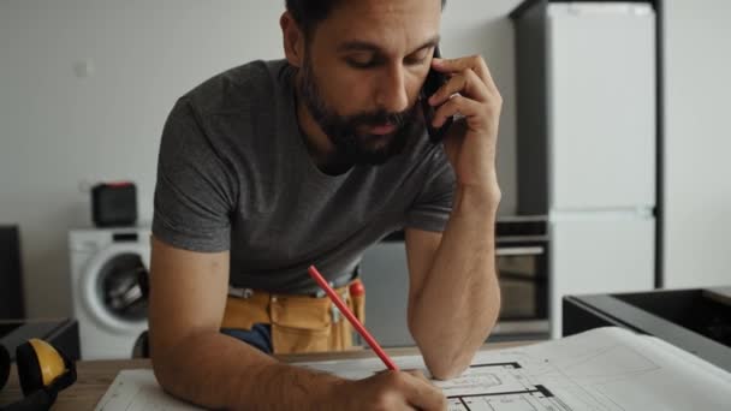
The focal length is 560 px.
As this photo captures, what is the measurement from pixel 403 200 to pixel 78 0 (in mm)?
3166

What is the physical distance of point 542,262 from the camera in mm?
2906

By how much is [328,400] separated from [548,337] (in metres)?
2.61

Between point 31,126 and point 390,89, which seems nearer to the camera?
point 390,89

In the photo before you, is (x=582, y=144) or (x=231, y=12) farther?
(x=231, y=12)

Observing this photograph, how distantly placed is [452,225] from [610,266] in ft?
7.80

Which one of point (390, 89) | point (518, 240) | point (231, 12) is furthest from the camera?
point (231, 12)

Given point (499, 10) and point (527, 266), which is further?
point (499, 10)

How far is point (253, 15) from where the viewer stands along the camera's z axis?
11.3ft

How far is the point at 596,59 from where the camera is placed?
112 inches

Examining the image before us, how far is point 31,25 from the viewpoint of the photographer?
3.31m

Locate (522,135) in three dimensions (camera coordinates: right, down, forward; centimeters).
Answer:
(96, -43, 341)

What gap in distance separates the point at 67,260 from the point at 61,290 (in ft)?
0.61

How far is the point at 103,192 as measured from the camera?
2998 mm

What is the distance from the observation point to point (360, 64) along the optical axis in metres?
0.76

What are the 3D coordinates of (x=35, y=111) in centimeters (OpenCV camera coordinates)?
(-198, -57, 336)

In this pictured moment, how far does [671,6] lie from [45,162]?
13.1 feet

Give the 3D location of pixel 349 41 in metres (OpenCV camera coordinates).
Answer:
(-0.02, -0.22, 0.74)

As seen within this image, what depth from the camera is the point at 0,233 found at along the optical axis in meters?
3.13

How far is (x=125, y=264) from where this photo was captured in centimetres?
301

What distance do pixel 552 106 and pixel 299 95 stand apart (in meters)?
2.25

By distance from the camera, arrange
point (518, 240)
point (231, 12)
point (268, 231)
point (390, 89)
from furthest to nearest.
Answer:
point (231, 12)
point (518, 240)
point (268, 231)
point (390, 89)

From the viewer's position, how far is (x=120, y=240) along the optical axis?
2.89 metres
